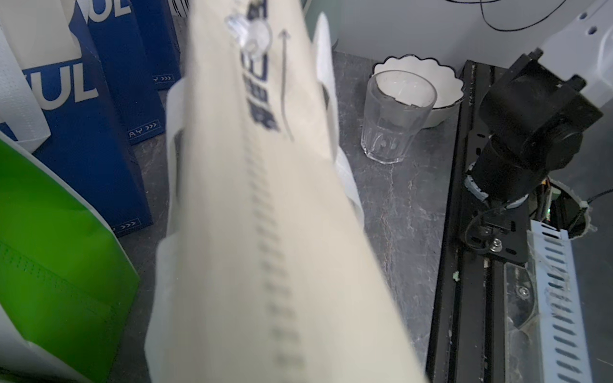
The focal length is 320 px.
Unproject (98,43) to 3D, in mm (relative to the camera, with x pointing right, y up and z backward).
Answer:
(-229, 153, -337)

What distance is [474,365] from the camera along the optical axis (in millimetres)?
303

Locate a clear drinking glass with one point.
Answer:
(396, 121)

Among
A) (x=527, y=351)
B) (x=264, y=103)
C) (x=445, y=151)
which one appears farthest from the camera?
(x=445, y=151)

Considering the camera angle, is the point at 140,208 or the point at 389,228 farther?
the point at 389,228

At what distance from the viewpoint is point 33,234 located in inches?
7.64

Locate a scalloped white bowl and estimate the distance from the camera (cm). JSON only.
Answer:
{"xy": [447, 90], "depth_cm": 49.6}

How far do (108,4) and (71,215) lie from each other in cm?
23.5

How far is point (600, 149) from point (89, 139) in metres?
0.64

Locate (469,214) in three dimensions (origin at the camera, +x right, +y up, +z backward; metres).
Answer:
(0.190, -0.026, -0.398)

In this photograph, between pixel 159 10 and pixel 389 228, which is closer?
pixel 389 228

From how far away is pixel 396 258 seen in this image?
1.197 feet

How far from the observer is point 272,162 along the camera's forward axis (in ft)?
0.19

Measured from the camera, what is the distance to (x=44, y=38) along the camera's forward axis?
214 millimetres

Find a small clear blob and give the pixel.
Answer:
(251,34)

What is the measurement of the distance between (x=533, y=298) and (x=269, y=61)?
38.6cm

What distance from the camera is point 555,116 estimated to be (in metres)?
0.30

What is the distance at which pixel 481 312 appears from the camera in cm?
33.5

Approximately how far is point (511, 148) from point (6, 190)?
41.9 cm

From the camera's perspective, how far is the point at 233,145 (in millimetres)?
56
